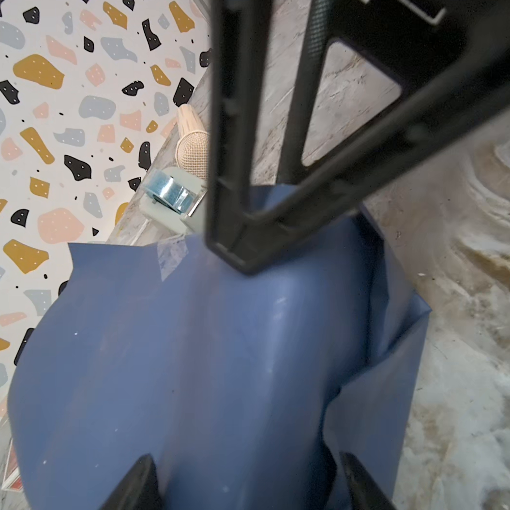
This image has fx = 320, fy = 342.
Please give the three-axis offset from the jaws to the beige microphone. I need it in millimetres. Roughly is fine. left 54 millimeters; up 72 millimeters; forward 306 millimeters
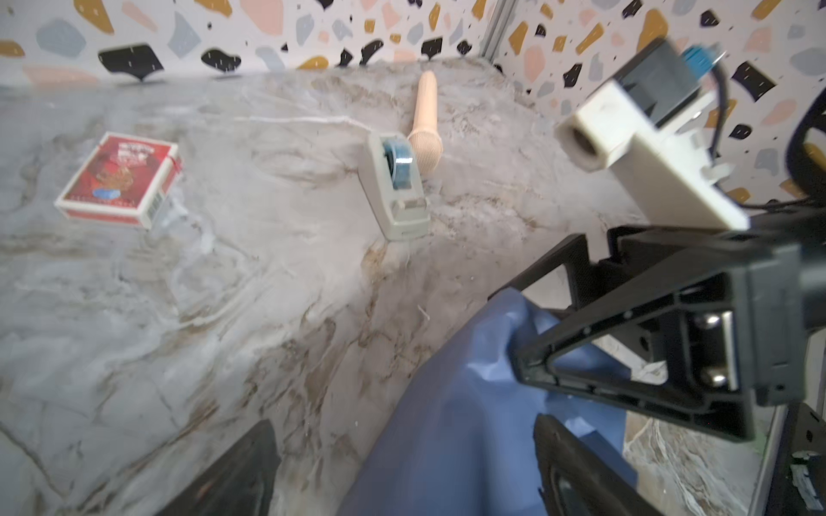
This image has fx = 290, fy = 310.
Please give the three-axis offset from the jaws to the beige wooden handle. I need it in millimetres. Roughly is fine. right 34 millimeters; up 108 millimeters; forward 430 millimeters
